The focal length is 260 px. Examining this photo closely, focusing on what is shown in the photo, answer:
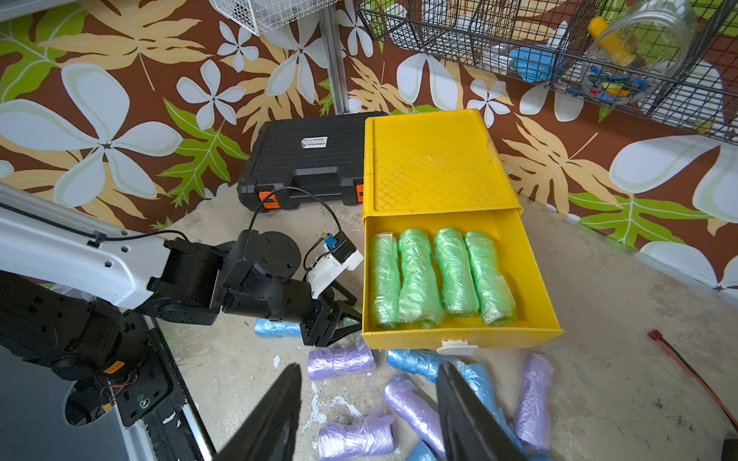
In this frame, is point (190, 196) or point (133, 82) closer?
point (133, 82)

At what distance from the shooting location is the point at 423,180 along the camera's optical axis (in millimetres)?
341

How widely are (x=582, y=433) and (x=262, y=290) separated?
45.9 centimetres

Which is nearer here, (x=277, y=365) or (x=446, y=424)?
(x=446, y=424)

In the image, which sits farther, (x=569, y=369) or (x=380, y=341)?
(x=569, y=369)

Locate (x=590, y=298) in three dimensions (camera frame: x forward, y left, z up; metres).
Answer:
(0.455, -0.392, -0.113)

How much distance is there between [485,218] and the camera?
0.342m

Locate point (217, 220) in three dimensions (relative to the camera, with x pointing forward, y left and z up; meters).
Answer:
(0.640, 0.371, 0.022)

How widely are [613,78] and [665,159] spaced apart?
222mm

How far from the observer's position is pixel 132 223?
2.046 feet

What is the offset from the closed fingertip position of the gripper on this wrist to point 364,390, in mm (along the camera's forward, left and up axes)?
(307, 6, -183)

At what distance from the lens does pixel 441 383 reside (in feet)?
0.293

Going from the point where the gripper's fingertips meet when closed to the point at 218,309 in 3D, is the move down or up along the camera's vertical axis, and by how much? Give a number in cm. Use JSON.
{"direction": "down", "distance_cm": 3.6}

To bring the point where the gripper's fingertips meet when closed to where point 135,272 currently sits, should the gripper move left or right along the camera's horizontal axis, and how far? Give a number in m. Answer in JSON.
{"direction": "left", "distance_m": 0.221}

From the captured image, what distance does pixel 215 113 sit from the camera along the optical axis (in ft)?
2.107

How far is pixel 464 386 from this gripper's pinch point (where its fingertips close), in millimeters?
34

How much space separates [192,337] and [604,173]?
2.680 feet

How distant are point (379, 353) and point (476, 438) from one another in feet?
1.298

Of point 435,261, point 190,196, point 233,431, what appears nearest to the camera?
point 435,261

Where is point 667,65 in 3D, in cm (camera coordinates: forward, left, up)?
(33.4, -38.8, 19.8)

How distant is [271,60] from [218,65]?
138 millimetres

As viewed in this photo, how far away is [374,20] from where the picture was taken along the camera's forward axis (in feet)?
1.489

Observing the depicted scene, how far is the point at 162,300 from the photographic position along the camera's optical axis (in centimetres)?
26.9

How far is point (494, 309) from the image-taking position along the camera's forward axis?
0.275 meters

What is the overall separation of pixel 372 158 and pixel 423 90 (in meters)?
0.399

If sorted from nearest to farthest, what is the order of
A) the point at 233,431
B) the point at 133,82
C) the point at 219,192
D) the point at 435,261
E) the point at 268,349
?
the point at 435,261, the point at 233,431, the point at 268,349, the point at 133,82, the point at 219,192

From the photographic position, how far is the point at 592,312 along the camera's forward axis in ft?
1.446
